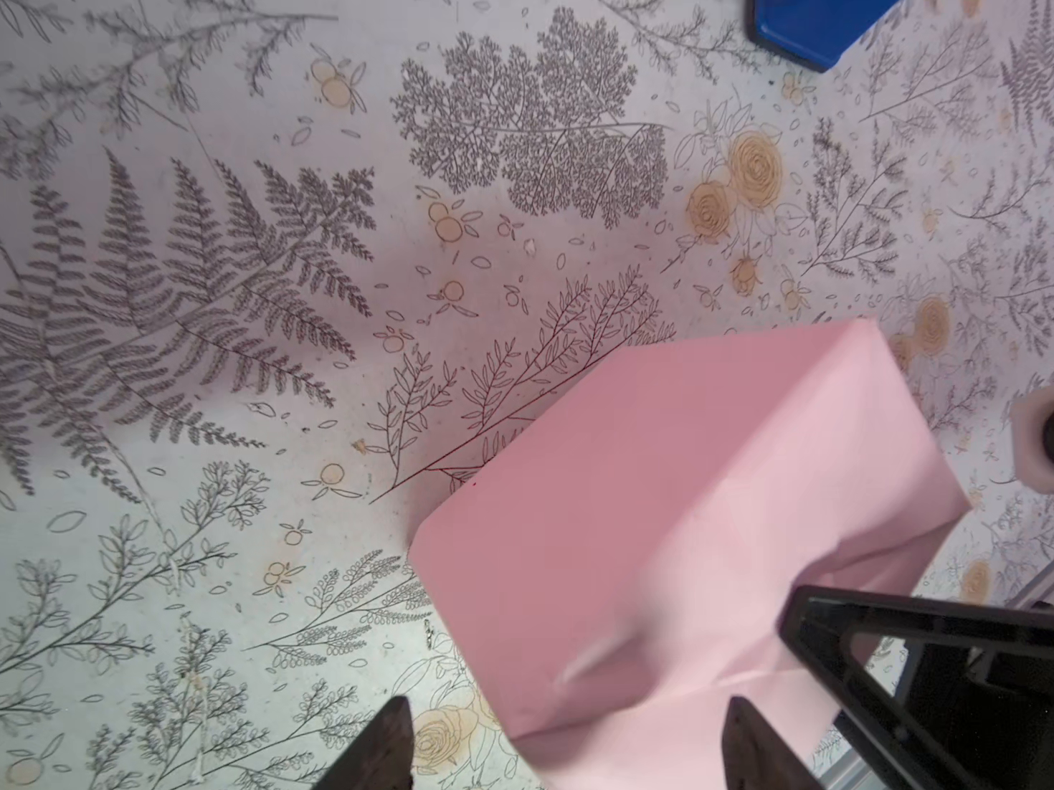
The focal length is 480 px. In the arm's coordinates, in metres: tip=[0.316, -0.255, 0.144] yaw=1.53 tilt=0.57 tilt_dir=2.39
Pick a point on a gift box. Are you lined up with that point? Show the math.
Gift box: at (736, 469)
Spot straight below the gripper: (448, 555)
Offset right in the picture: about 0.041 m
Offset up in the picture: about 0.045 m
Picture right, in the arm's axes = (cos(yaw), sin(yaw)) = (cos(1.53), sin(1.53)) = (0.041, 0.999)
Picture up, in the arm's axes = (-sin(yaw), cos(yaw)) = (-0.999, 0.041)
Move = offset right * picture right + offset up * picture up = 0.041 * (0.041, 0.999) + 0.045 * (-0.999, 0.041) = (-0.043, 0.043) m
New position = tip + move = (0.316, -0.255) + (-0.043, 0.043) = (0.273, -0.212) m
Length of the move = sqrt((-0.043)^2 + 0.043^2) = 0.061 m
Lined up (within 0.02 m)? 0.061 >= 0.02, so no
